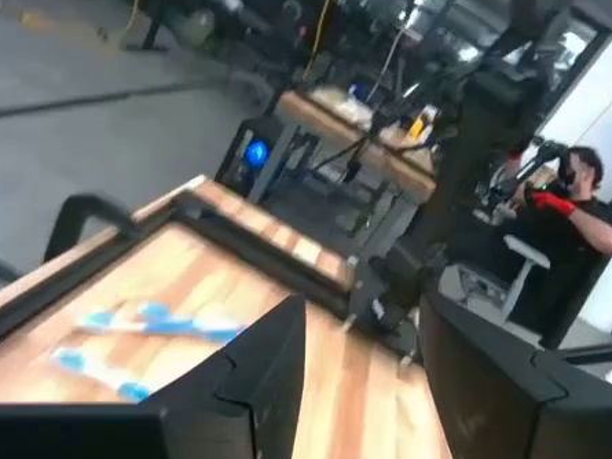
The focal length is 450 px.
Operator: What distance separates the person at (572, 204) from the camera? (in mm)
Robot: around 2021 mm
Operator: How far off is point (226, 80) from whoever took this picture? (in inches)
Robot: around 195.3 in
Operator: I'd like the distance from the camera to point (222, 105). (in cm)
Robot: around 419.3 cm
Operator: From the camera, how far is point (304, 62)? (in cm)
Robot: around 435.1 cm
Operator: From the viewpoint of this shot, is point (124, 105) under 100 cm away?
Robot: no
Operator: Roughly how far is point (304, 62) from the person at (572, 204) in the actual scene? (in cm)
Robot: around 304.6 cm
